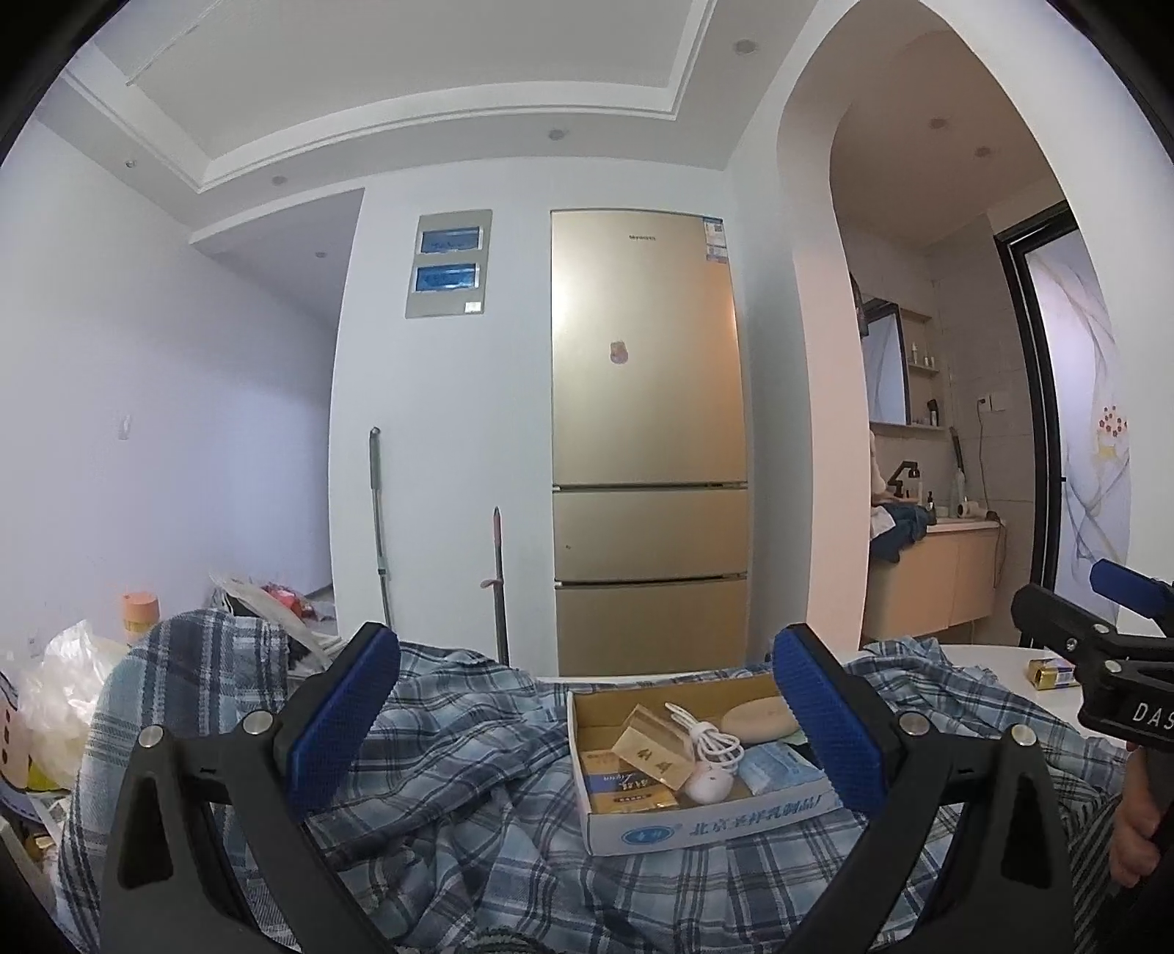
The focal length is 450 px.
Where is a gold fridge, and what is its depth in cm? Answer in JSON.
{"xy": [650, 428], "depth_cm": 115.2}
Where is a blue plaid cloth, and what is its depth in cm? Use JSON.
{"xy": [450, 829], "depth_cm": 21.7}
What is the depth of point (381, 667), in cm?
9.5
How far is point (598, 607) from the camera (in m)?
1.15
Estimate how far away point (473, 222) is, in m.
1.62
